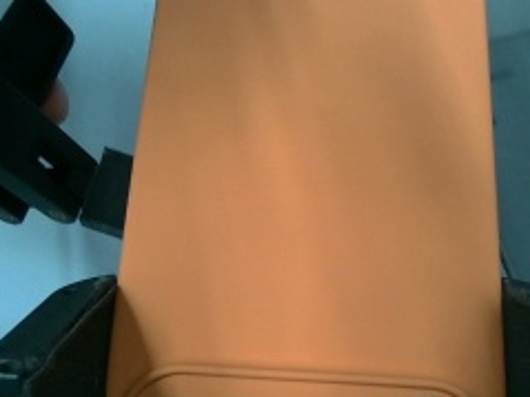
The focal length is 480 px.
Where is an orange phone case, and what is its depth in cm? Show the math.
Pixel: (309, 311)
Opposite edges: (123, 266), (497, 266)
Span in the image = 497 - 123 = 374 px
Actual span ≈ 6.5 cm
Depth = focal length × actual span / span in the image = 480 × 6.5 / 374 = 8.3 cm
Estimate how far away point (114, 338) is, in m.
0.083
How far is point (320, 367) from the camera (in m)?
0.079
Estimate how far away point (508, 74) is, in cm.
20.0
